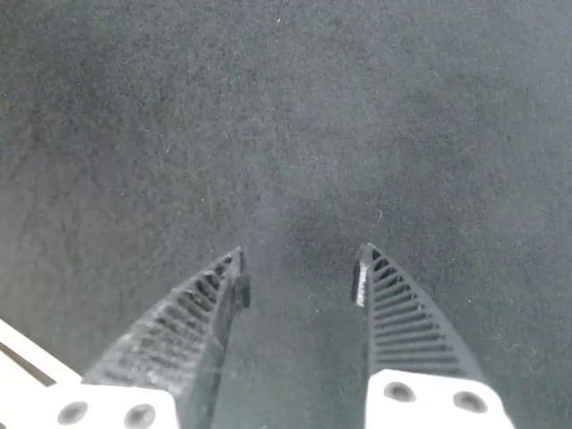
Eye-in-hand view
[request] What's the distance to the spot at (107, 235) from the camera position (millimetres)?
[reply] 172 millimetres.
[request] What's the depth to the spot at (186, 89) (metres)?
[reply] 0.188 metres.
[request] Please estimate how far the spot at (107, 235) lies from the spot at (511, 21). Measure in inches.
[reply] 8.9 inches.
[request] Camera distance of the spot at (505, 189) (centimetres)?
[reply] 19.7 centimetres.
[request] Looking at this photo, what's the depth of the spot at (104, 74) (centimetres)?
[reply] 18.4 centimetres.
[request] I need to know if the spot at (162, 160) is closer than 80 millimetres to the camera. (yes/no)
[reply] No.
